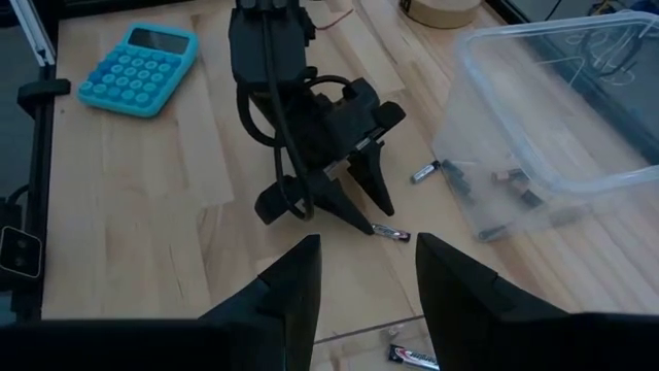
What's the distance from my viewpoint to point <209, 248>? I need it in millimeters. Point <209, 248> sits about 347 mm away.
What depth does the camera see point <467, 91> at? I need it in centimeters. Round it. Estimated at 32 cm.
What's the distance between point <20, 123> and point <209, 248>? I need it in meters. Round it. approx 0.31 m
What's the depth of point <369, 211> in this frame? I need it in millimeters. Somewhere near 380 mm.
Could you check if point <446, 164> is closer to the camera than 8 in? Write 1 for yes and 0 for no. 0
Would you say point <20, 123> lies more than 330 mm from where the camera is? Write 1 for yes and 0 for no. 1
